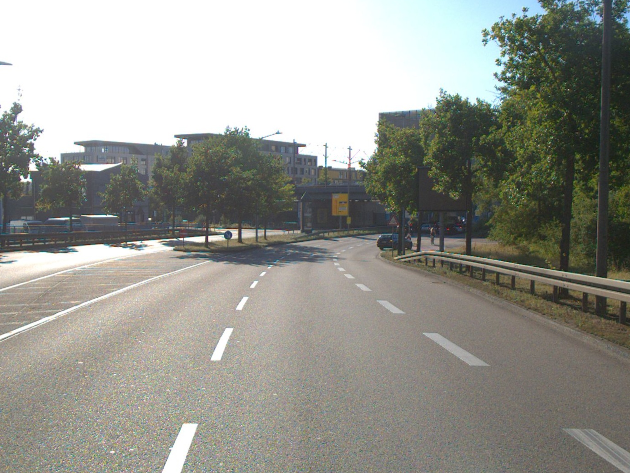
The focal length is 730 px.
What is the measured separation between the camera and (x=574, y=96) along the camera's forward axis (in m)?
17.3

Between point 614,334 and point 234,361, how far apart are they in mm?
5781

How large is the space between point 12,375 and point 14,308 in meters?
6.84

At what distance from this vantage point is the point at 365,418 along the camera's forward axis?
20.8 feet

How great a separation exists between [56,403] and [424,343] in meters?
5.75

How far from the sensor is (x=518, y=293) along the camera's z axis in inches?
720

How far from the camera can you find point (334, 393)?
7.20m

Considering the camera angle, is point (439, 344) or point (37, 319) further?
point (37, 319)

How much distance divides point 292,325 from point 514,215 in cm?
4584

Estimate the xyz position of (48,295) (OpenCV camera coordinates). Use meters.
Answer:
(-6.34, 1.33, 17.38)

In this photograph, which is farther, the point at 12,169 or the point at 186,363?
the point at 12,169

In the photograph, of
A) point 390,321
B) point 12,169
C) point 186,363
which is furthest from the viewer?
point 12,169

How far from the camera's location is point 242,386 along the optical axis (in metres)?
7.52

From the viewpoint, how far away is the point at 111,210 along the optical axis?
65.6 m

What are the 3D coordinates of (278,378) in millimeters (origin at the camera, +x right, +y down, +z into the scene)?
(-394, 1462, 7935)

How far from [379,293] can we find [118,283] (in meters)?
7.48

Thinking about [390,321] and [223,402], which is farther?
[390,321]

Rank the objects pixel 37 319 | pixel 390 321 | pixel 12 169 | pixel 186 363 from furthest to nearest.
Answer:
1. pixel 12 169
2. pixel 390 321
3. pixel 37 319
4. pixel 186 363

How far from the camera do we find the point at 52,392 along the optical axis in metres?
7.04

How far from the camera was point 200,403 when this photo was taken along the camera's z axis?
6719mm

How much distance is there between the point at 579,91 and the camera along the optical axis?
1545 centimetres

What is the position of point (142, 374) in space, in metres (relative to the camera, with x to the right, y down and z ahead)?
(-1.89, 1.44, 8.00)

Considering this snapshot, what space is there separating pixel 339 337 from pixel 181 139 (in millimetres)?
69786
